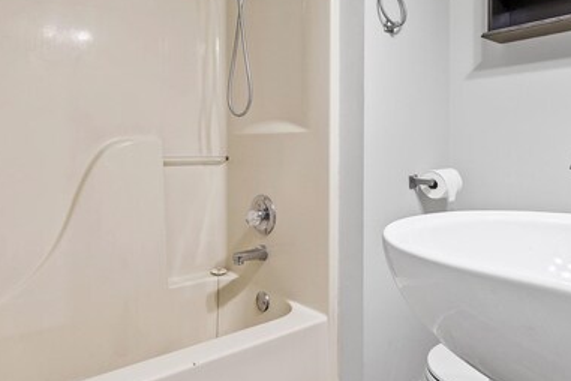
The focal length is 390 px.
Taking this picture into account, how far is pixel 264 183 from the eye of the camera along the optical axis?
1.46m

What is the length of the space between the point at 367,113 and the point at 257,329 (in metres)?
0.69

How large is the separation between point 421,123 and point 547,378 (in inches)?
38.4

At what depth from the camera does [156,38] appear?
4.71ft

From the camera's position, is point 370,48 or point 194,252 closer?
point 370,48

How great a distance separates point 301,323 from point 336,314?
123 millimetres

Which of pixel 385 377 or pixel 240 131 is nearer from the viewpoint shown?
pixel 385 377

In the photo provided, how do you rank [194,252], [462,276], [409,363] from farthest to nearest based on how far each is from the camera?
1. [194,252]
2. [409,363]
3. [462,276]

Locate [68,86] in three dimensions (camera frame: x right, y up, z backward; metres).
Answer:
(-0.76, 0.36, -1.25)

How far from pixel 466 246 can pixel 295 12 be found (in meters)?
0.88

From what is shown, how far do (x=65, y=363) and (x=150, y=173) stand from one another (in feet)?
2.19

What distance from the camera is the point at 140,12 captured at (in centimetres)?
138

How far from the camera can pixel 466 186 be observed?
1375 millimetres

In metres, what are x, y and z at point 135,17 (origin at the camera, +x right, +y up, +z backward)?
(-0.57, 0.66, -1.37)

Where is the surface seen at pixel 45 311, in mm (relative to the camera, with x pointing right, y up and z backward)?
(-768, -380, -1212)

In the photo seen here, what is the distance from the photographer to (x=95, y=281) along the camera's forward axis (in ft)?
4.23

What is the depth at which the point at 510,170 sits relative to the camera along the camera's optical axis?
1.26 m

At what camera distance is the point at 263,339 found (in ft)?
3.53

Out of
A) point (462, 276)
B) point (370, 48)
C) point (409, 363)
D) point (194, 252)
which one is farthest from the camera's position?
point (194, 252)

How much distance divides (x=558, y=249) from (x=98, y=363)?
4.39ft

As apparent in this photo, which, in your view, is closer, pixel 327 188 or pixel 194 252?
pixel 327 188

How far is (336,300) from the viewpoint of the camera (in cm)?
125

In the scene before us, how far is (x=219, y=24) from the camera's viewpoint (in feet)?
5.25
